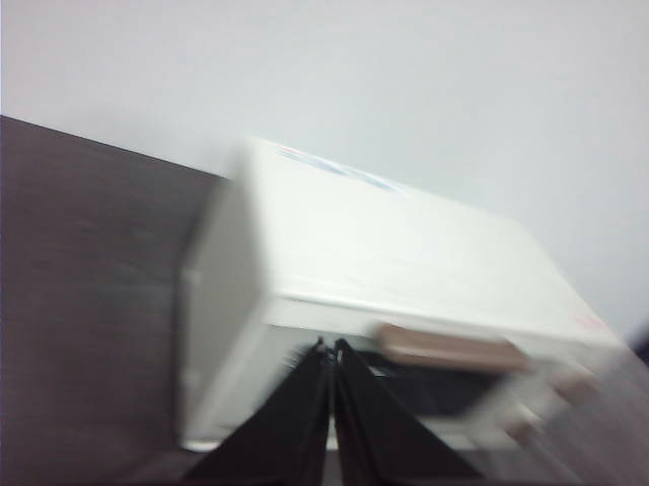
Q: Give the lateral move that would center the gripper on the oven at (395,274). Say it as you would aloud.
A: Right five centimetres.
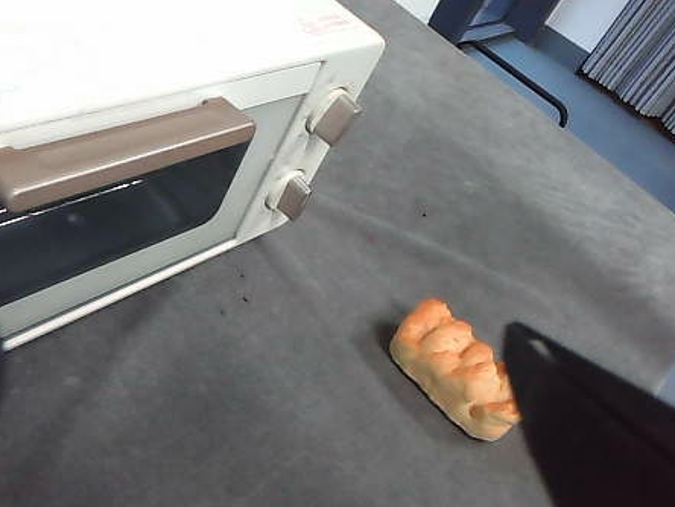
Q: Give the lateral move that would center the gripper on the bread at (453,367). Say it as you would aloud.
A: Right fourteen centimetres.
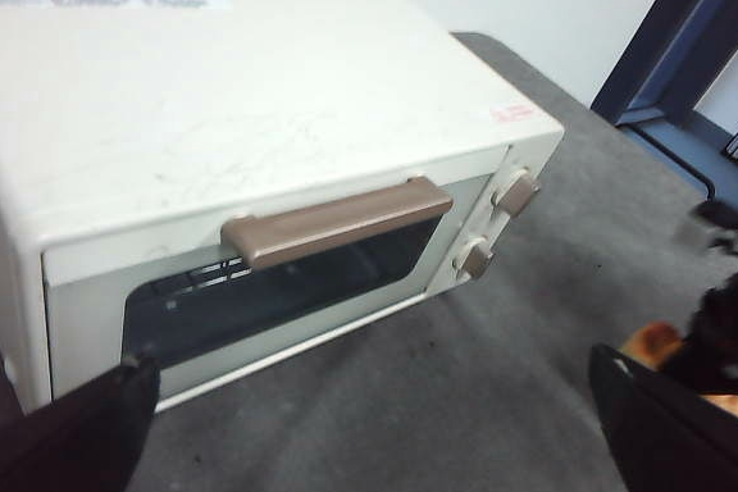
Q: Give the lateral move that would center the gripper on the handle at (336,223). Say it as you would aloud.
A: Left two centimetres.
